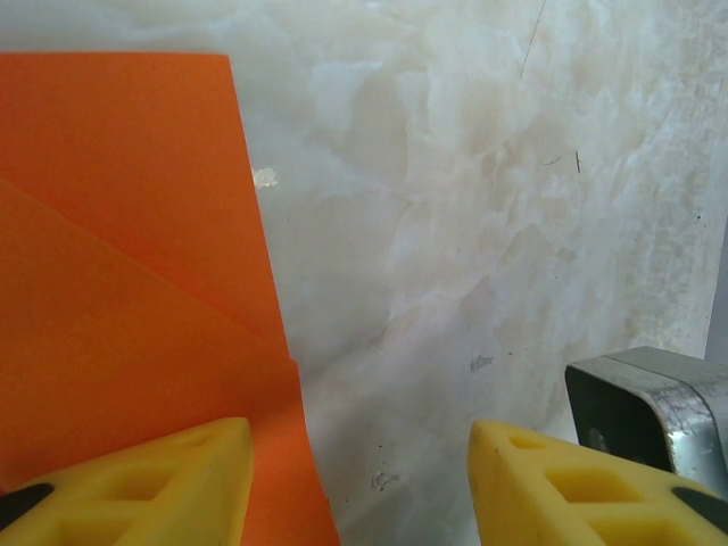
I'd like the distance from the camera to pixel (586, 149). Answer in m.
It's about 0.187 m away.
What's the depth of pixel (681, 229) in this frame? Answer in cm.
Estimated at 31.9 cm.
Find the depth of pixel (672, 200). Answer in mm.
It's roughly 291 mm from the lens.
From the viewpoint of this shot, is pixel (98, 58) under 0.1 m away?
Yes.
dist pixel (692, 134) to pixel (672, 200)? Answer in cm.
About 4.9 cm apart.
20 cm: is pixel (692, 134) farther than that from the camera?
Yes.
